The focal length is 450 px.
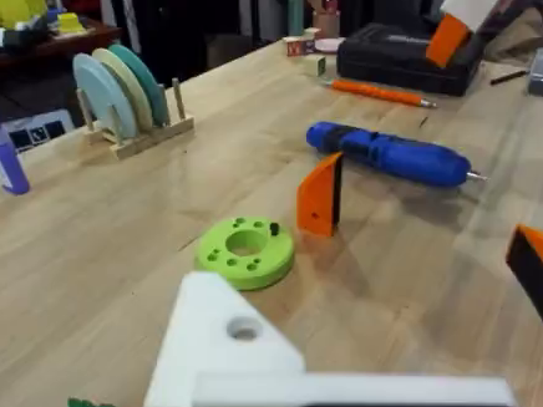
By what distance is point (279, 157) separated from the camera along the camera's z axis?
1.942ft

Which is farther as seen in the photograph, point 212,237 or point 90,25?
point 90,25

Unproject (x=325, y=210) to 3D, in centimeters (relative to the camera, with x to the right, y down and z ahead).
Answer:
(5.4, 0.7, 44.2)

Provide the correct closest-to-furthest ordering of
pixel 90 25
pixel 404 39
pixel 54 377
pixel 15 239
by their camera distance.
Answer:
pixel 54 377 → pixel 15 239 → pixel 404 39 → pixel 90 25

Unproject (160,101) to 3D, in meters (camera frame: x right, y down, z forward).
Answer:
(-0.145, -0.133, 0.610)

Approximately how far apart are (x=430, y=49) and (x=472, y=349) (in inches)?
9.47

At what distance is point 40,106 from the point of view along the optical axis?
151.4 centimetres

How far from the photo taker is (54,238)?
473 mm

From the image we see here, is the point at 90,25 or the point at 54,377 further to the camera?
the point at 90,25

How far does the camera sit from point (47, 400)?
0.322m

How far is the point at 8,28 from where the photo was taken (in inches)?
59.76

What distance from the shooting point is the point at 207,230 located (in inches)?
18.54

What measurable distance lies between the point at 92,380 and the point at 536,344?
0.335 m

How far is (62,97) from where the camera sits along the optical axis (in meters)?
1.550

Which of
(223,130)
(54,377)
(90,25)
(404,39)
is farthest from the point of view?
(90,25)

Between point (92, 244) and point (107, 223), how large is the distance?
0.110ft

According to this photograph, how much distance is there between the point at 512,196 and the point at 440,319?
0.222 m

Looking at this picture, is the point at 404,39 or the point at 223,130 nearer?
the point at 223,130

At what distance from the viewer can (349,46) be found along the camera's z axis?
796mm

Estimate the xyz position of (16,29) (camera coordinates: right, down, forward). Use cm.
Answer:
(-72.4, -49.7, 136.5)

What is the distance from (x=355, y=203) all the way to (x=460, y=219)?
0.369 feet

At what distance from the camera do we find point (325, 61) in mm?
843

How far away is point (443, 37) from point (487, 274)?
211 mm
